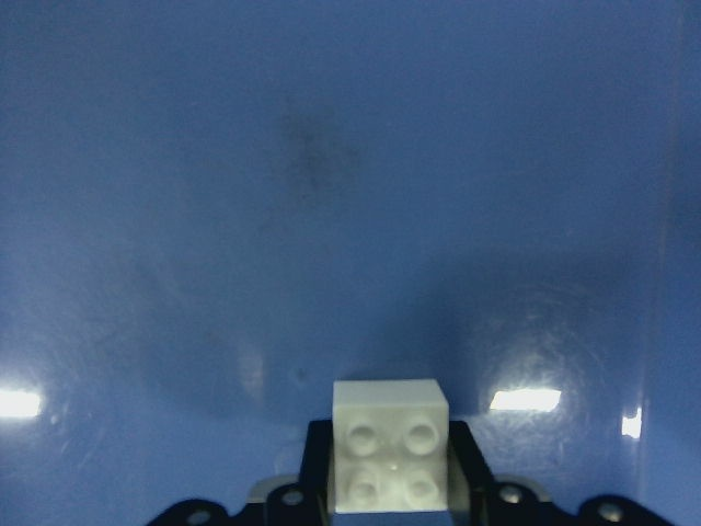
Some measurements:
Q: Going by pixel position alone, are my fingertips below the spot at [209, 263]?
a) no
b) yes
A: b) yes
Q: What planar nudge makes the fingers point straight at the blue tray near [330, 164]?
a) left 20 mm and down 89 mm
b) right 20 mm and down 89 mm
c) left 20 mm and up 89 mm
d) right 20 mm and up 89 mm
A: c) left 20 mm and up 89 mm
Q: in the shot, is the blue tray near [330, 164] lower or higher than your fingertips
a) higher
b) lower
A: a) higher
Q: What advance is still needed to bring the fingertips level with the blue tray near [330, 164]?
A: 16 mm
